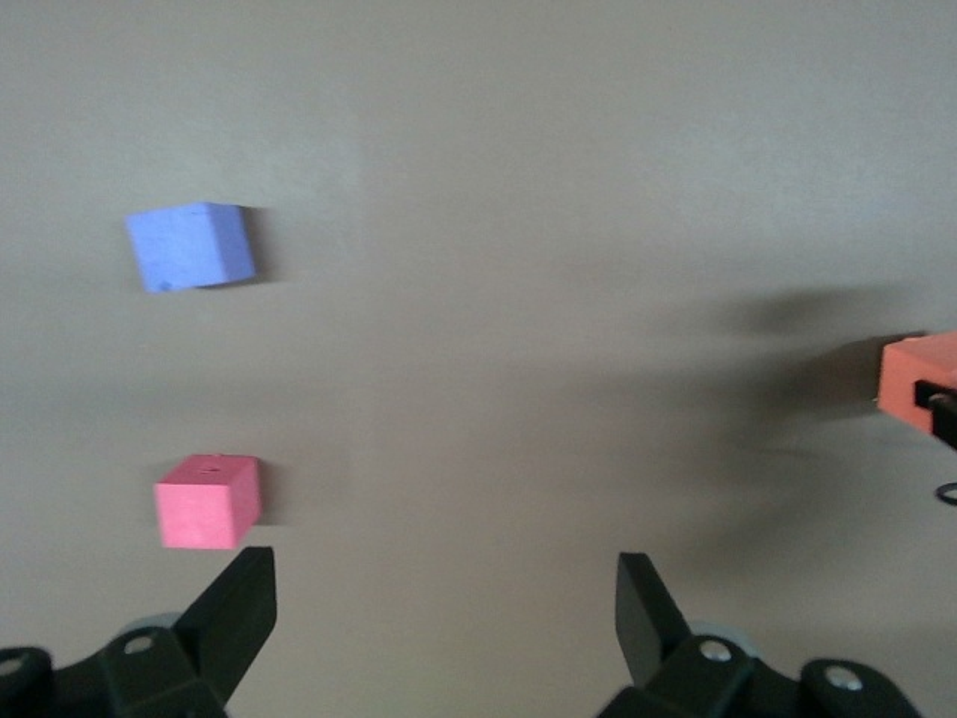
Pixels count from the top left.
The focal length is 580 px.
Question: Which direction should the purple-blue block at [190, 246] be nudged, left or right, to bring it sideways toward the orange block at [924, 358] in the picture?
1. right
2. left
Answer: 1. right

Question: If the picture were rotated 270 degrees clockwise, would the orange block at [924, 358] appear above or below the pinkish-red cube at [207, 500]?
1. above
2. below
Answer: 1. above

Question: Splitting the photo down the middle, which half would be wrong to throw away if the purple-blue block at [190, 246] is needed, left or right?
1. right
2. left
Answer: 2. left

